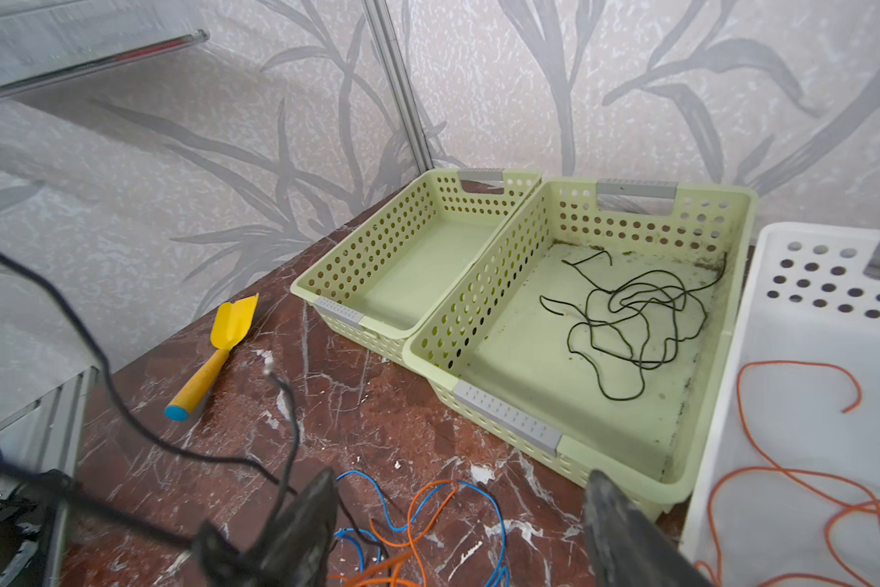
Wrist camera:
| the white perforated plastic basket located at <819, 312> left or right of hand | right |
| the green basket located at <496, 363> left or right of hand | right |
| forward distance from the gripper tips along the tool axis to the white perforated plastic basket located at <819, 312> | 0.182 m |
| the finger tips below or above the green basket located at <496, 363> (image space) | below |
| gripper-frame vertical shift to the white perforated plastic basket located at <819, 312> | down 0.048 m |
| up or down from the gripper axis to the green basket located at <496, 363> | down |
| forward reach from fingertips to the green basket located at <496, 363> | 0.216 m |
